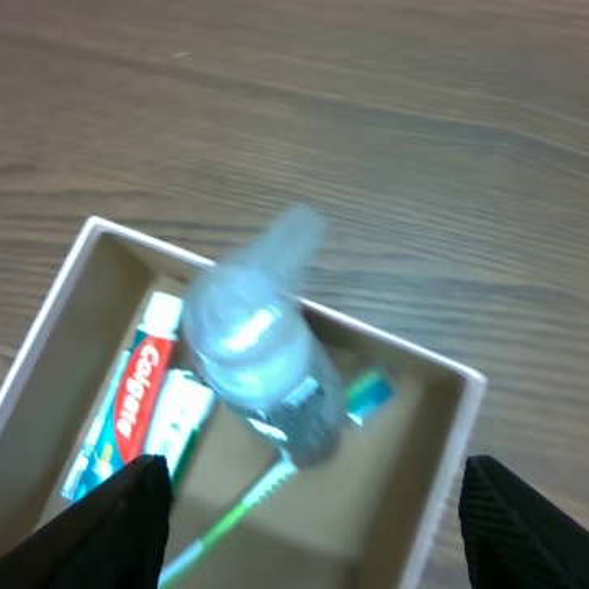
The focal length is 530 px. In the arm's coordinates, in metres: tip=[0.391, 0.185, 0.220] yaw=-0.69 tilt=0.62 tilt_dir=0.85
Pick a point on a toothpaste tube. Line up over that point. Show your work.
Toothpaste tube: pixel (116, 436)
Spot straight below the gripper: (299, 436)
Gap right in the image: about -0.093 m
Gap up in the image: about -0.005 m
Image right, in the arm's axes = (cos(yaw), sin(yaw)) = (cos(-0.69), sin(-0.69)) = (0.771, -0.637)
Image up, in the arm's axes = (-sin(yaw), cos(yaw)) = (0.637, 0.771)
Move = gap right * image right + gap up * image up = -0.093 * (0.771, -0.637) + (-0.005) * (0.637, 0.771) = (-0.075, 0.055) m
New position = tip + move = (0.391, 0.185) + (-0.075, 0.055) = (0.316, 0.240) m
Distance to move = sqrt((-0.075)^2 + 0.055^2) = 0.093 m
Lined up already (within 0.02 m)? 0.093 >= 0.02, so no
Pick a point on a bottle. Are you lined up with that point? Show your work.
Bottle: pixel (269, 370)
Spot straight below the gripper: (299, 436)
Gap right in the image: about -0.010 m
Gap up in the image: about 0.025 m
Image right, in the arm's axes = (cos(yaw), sin(yaw)) = (cos(-0.69), sin(-0.69)) = (0.771, -0.637)
Image up, in the arm's axes = (-sin(yaw), cos(yaw)) = (0.637, 0.771)
Move = gap right * image right + gap up * image up = -0.010 * (0.771, -0.637) + 0.025 * (0.637, 0.771) = (0.008, 0.026) m
New position = tip + move = (0.391, 0.185) + (0.008, 0.026) = (0.399, 0.211) m
Distance to move = sqrt(0.008^2 + 0.026^2) = 0.027 m
Lined up (within 0.02 m)? 0.027 >= 0.02, so no
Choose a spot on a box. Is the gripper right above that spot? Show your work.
Box: pixel (341, 532)
Spot straight below the gripper: (299, 436)
Gap right in the image: about 0.026 m
Gap up in the image: about -0.061 m
Image right, in the arm's axes = (cos(yaw), sin(yaw)) = (cos(-0.69), sin(-0.69)) = (0.771, -0.637)
Image up, in the arm's axes = (-sin(yaw), cos(yaw)) = (0.637, 0.771)
Move = gap right * image right + gap up * image up = 0.026 * (0.771, -0.637) + (-0.061) * (0.637, 0.771) = (-0.019, -0.064) m
New position = tip + move = (0.391, 0.185) + (-0.019, -0.064) = (0.372, 0.121) m
Distance to move = sqrt((-0.019)^2 + (-0.064)^2) = 0.067 m
Lined up (within 0.02 m)? 0.067 >= 0.02, so no
